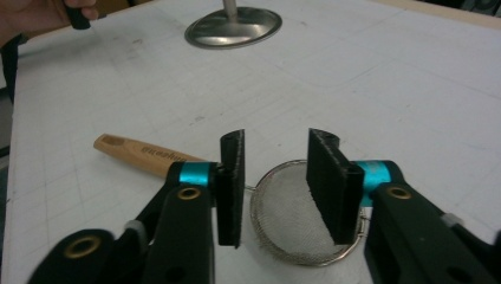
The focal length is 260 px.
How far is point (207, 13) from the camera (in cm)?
44.8
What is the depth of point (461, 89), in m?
0.228
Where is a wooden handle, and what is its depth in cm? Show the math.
Position in the image: (150, 156)
Endpoints: (143, 169), (150, 144)
Size in the image = sqrt((150 - 143)^2 + (169 - 144)^2) = 26 px
True size: about 1.9 cm
Depth = focal length * true size / size in the image = 260 * 1.9 / 26 = 19.0 cm
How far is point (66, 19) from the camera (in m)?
0.377
